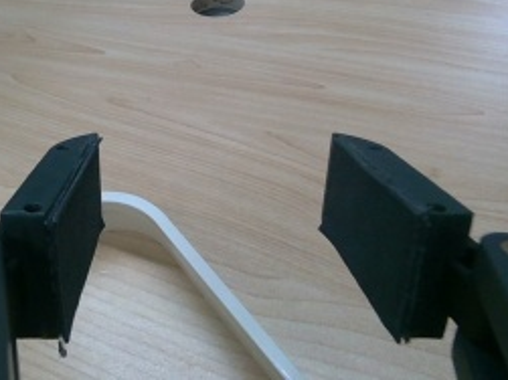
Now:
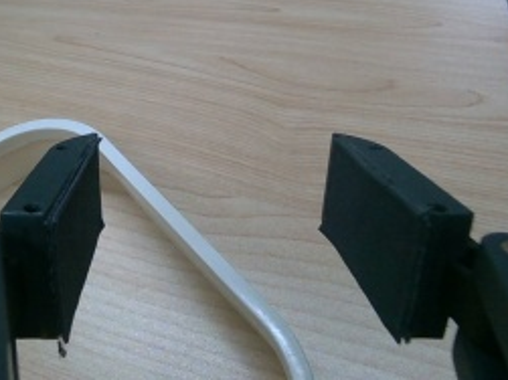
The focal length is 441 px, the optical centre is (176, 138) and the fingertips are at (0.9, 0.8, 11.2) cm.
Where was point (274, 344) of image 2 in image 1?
out of view
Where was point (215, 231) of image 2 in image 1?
[265, 313]
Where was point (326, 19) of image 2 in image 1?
[370, 99]
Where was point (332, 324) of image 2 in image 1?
out of view
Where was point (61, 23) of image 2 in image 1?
[113, 84]
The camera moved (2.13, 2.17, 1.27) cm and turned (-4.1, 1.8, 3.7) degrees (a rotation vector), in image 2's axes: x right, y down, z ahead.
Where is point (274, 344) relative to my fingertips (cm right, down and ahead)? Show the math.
Match in image 1: out of view, so can't triangulate
Estimated depth ≈ 14.4 cm
Right of the camera = (x - centre x) × depth / focal length = (274 - 176) × 14.4 / 441 = 3.2 cm
Down from the camera = (y - centre y) × depth / focal length = (344 - 138) × 14.4 / 441 = 6.7 cm
From the fingertips = (right, down, depth) - fingertips = (3.2, 6.7, 14.4) - (0.9, 0.8, 11.2) = (2.3, 5.9, 3.2) cm
Between the fingers? no
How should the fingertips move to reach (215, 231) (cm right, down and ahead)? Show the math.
Match in image 1: (265, 313)
Lens distortion: small
Without the rotation = (265, 313) rotated by (4.1, -1.8, -3.7) degrees = (258, 271)
Parallax in x = 258 - 215 = 43 px
Pixels from centre = 258 - 176 = 82 px
Depth = (focal length × move right - pixels from centre × move ahead) / parallax = (441 × 2.13 - 82 × 1.27) / 43 = (939.33 - 104.14) / 43 = 835.19 / 43 = 19.4 cm
Right of the camera = (x - centre x) × depth / focal length = (215 - 176) × 19.4 / 441 = 1.7 cm
Down from the camera = (y - centre y) × depth / focal length = (231 - 138) × 19.4 / 441 = 4.1 cm
From the fingertips = (right, down, depth) - fingertips = (1.7, 4.1, 19.4) - (0.9, 0.8, 11.2) = (0.8, 3.3, 8.2) cm
Between the fingers? no
